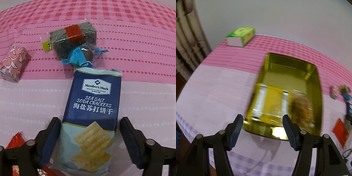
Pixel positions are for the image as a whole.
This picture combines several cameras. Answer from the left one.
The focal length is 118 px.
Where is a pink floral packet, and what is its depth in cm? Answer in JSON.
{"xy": [15, 64], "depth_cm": 13.5}
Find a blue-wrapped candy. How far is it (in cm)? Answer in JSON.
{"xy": [82, 54], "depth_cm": 12.8}
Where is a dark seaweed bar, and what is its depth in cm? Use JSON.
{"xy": [75, 39], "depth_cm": 13.3}
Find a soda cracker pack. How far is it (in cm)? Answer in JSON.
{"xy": [92, 121], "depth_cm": 10.8}
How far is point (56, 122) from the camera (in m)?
0.102
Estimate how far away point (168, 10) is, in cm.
23.2
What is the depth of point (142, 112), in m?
0.126
